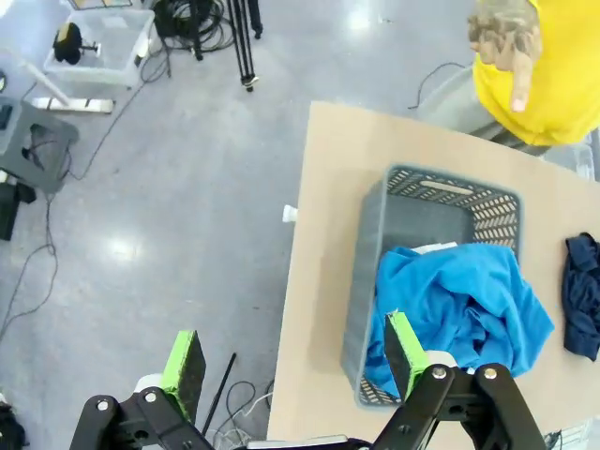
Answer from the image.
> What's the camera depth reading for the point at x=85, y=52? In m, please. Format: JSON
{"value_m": 1.4}
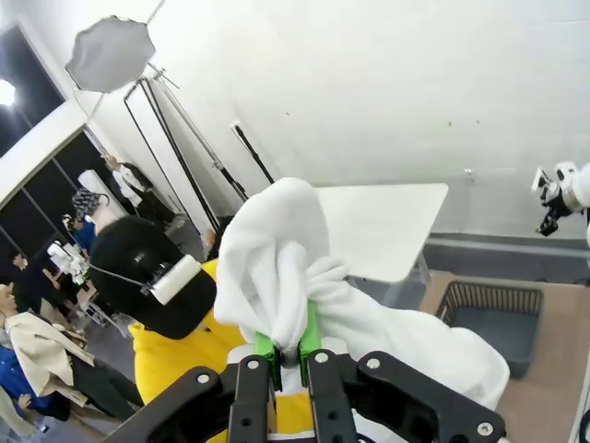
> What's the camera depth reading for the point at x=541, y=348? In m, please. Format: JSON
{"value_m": 0.7}
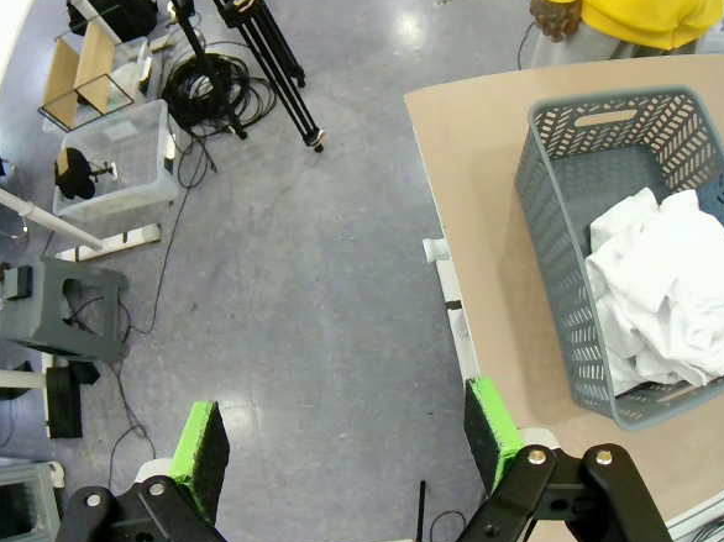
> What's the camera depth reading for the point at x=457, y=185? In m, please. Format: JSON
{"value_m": 0.5}
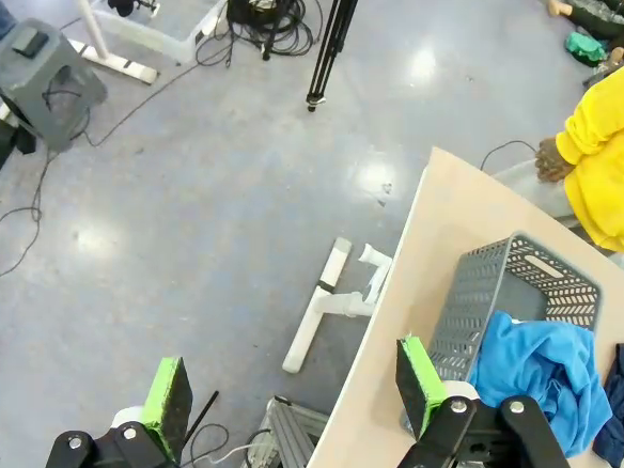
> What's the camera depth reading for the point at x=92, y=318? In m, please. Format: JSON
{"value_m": 1.2}
